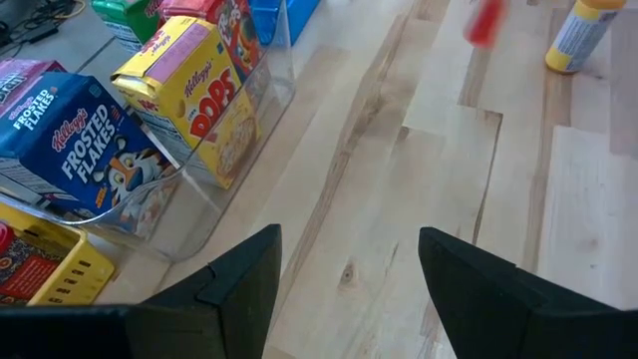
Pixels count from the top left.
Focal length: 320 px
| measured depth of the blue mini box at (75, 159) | 20.9cm |
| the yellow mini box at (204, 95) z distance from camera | 23.7cm |
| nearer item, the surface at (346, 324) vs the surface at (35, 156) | the surface at (35, 156) |
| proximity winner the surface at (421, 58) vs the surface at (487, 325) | the surface at (487, 325) |
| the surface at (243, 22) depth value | 29.5cm |
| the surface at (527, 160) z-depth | 28.0cm |
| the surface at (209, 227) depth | 28.5cm |
